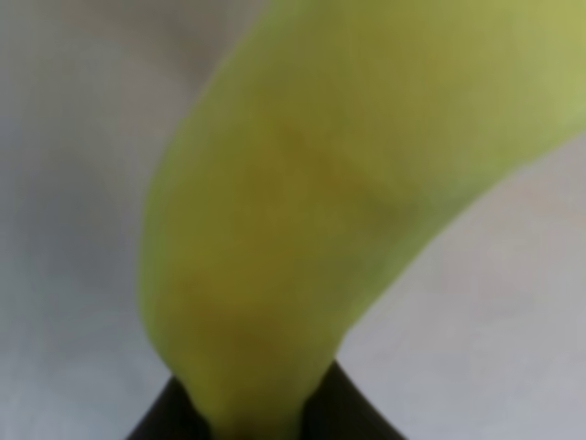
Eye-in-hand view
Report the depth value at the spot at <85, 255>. 26.2 centimetres.
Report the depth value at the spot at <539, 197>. 22.3 centimetres.
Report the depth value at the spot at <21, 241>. 26.5 centimetres.
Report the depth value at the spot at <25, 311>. 27.8 centimetres.
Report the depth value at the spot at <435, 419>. 26.7 centimetres.
